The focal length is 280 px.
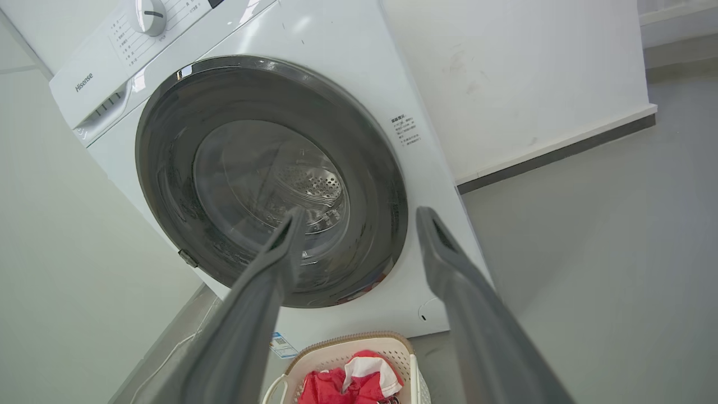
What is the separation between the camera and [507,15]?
811 millimetres

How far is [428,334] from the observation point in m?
0.67

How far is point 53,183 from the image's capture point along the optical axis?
3.238 feet

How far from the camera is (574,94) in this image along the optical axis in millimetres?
889

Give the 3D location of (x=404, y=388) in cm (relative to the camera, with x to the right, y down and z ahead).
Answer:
(9.8, 39.0, 56.7)

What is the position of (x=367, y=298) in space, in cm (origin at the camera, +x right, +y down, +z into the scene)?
(2.2, 21.7, 61.2)

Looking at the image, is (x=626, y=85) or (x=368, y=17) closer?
(x=368, y=17)

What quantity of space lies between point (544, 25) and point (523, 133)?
33.4 cm

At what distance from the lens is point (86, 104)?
1.589 ft

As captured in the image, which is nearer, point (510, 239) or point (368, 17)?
point (368, 17)

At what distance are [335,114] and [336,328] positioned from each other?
531 mm

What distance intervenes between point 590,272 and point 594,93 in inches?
24.58

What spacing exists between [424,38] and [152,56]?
2.481 ft

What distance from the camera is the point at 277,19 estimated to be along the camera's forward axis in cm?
37.0

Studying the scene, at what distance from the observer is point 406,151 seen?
1.416 feet

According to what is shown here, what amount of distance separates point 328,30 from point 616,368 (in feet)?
2.34

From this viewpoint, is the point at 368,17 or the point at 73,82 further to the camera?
the point at 73,82

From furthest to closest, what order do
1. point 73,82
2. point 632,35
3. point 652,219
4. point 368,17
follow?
1. point 632,35
2. point 652,219
3. point 73,82
4. point 368,17

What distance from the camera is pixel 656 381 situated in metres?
0.41

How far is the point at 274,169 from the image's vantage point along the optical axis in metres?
0.52

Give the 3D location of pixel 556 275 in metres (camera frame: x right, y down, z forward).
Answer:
(0.473, 0.181, 0.648)

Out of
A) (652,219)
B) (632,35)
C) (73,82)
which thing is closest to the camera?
(73,82)

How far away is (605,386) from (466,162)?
2.525 ft
